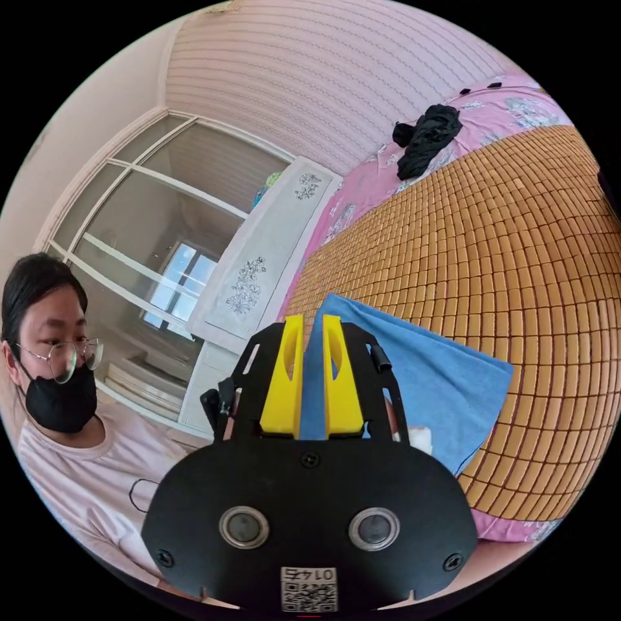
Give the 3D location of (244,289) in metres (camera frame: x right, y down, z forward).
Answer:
(-0.429, -0.181, 1.124)

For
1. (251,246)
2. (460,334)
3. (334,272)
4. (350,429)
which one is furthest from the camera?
(251,246)

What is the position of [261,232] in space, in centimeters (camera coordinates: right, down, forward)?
(-35.4, -60.6, 119.3)

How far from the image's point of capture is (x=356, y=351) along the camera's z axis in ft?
0.288

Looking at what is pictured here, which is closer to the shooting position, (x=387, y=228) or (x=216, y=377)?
(x=387, y=228)

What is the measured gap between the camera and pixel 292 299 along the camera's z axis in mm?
1104

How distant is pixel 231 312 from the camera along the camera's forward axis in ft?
3.562

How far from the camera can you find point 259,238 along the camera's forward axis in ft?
3.895

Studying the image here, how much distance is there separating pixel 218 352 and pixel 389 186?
141.2 centimetres

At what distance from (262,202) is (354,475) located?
154.2 cm

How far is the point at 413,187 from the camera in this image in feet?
1.631

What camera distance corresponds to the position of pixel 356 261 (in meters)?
0.627

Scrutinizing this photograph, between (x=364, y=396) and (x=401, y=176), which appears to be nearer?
(x=364, y=396)

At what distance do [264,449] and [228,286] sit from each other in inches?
46.65

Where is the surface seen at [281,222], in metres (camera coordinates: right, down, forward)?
(-0.220, -0.711, 1.246)

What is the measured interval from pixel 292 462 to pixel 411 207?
66.2cm

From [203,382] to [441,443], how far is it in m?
1.415

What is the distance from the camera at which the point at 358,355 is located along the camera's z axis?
0.281ft

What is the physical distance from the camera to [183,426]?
1.110 m

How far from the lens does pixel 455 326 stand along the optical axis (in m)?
0.247

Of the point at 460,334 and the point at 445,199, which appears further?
the point at 445,199

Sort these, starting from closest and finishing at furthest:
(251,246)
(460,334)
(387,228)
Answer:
(460,334) < (387,228) < (251,246)

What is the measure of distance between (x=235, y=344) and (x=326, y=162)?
1694mm
